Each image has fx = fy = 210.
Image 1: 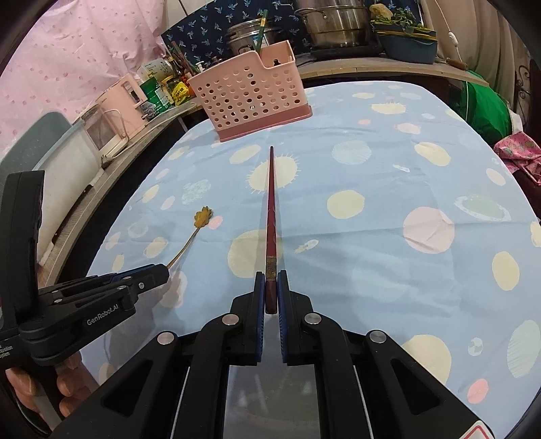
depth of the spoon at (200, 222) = 9 in
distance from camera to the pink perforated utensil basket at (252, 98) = 12 in
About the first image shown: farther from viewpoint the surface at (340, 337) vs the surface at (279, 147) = the surface at (279, 147)
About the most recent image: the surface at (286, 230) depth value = 7 in
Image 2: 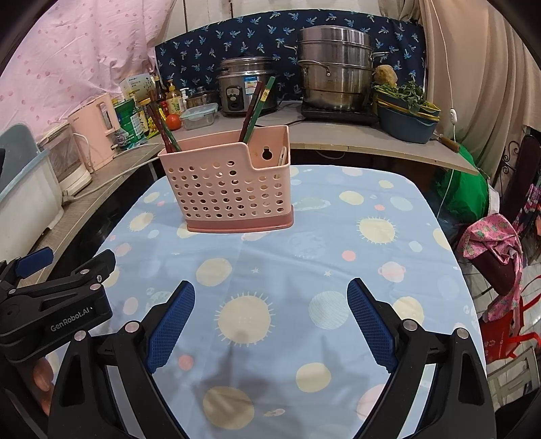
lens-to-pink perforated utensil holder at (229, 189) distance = 11 in
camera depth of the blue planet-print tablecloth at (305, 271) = 10 in
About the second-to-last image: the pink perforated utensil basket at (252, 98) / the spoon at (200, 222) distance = 9 in
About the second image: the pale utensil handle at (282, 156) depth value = 12 in
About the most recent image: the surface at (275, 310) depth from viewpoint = 9 in
